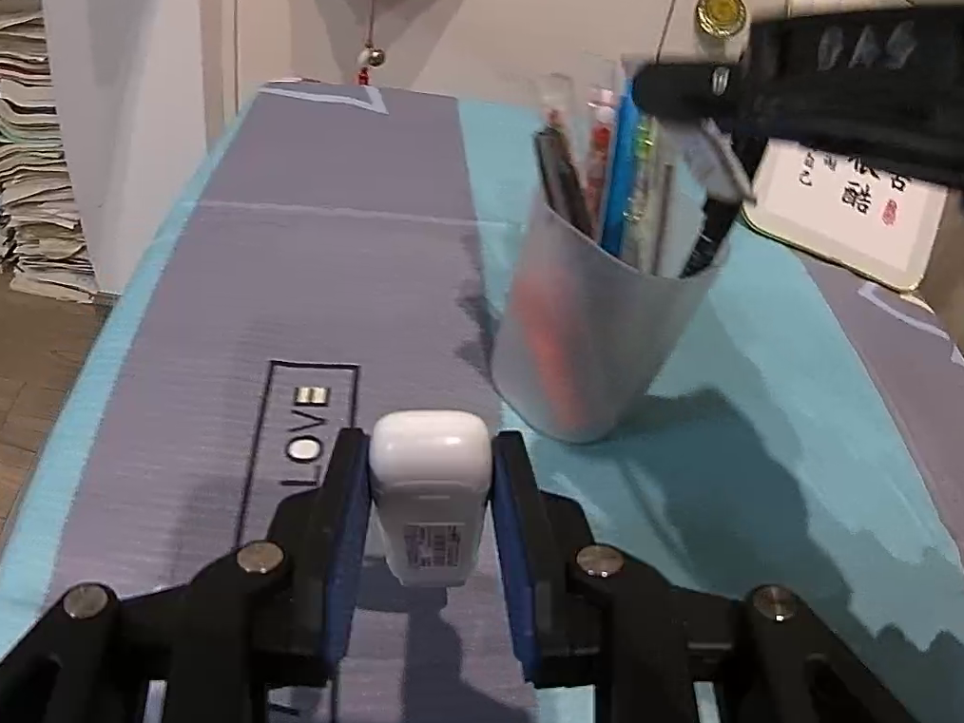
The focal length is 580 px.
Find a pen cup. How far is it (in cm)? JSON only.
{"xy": [589, 330], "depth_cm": 19.9}
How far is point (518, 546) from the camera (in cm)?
8.5
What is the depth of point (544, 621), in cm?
7.0
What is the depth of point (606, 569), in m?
0.075
